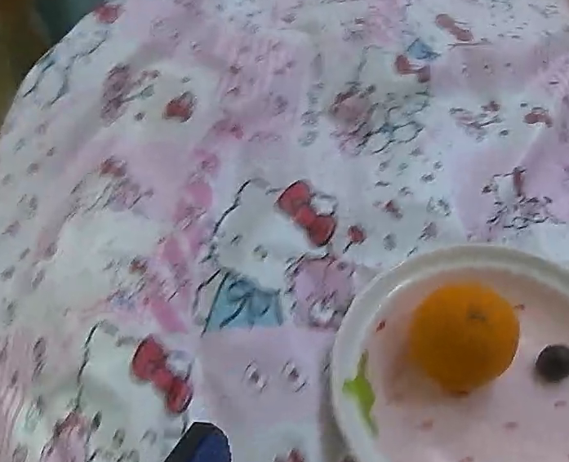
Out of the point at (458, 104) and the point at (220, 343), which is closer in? The point at (220, 343)
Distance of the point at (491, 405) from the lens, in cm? 26.9 cm
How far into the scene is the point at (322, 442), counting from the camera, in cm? 25.2 cm
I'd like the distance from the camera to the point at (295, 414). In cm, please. 26.1 cm
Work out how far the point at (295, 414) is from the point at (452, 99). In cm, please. 33.3 cm
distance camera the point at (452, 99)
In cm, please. 45.2 cm
